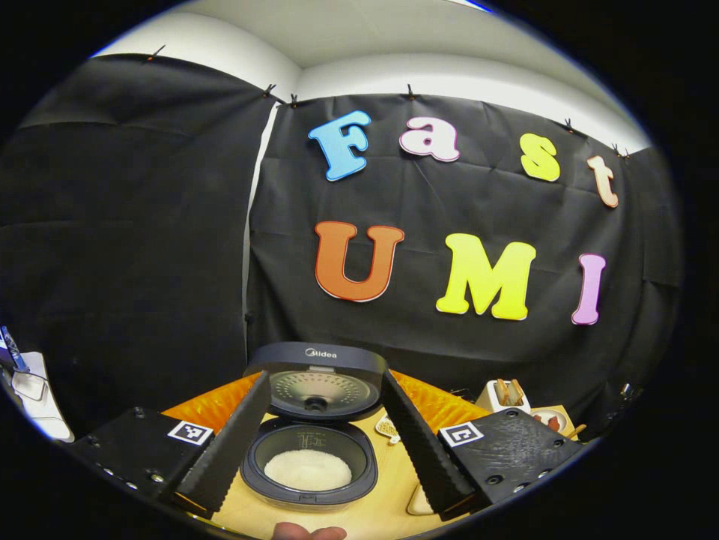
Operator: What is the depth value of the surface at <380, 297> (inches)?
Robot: about 31.4 in
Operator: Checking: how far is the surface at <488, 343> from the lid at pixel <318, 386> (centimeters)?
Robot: about 63.3 cm
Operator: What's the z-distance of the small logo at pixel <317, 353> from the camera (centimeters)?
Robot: about 25.2 cm
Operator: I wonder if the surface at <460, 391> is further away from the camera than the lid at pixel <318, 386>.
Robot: yes
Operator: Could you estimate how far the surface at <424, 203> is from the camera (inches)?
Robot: about 30.8 in
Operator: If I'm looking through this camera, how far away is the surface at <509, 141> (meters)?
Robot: about 0.678 m
